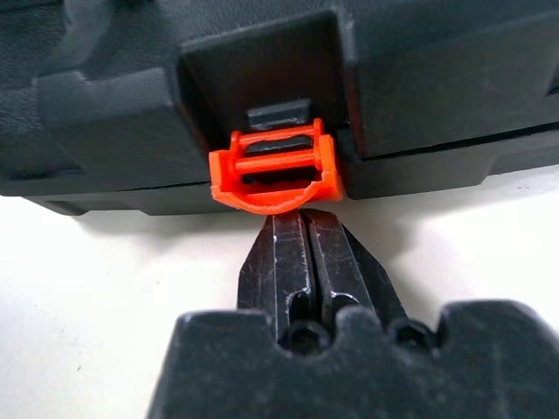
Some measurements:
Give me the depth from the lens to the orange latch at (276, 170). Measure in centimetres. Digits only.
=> 7.6
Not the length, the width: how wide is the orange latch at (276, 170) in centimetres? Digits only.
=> 1.8
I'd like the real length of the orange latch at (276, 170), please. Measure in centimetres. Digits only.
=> 2.7
